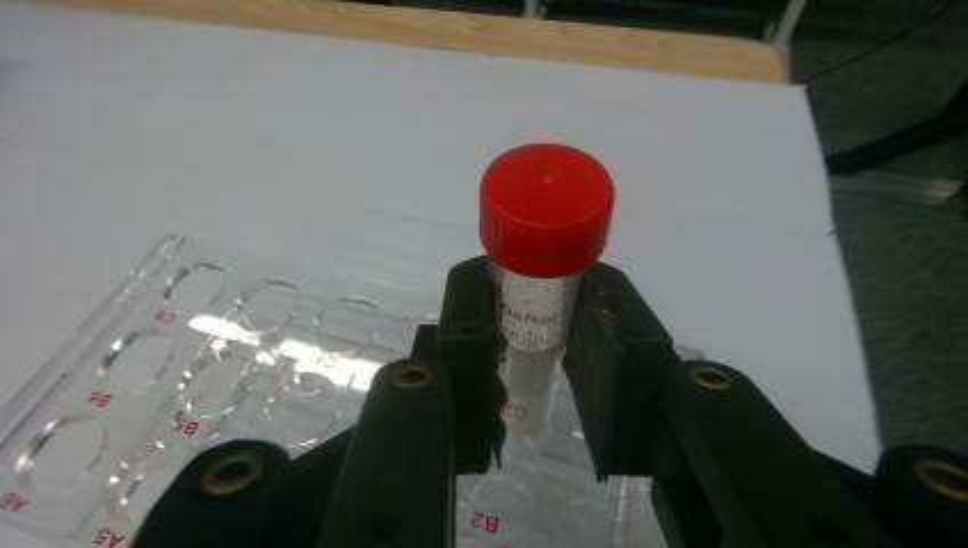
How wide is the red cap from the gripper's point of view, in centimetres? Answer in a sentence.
The physical width of the red cap comes out to 1.7 centimeters.
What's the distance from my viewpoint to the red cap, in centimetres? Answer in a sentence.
The camera sees the red cap at a depth of 6.6 centimeters.
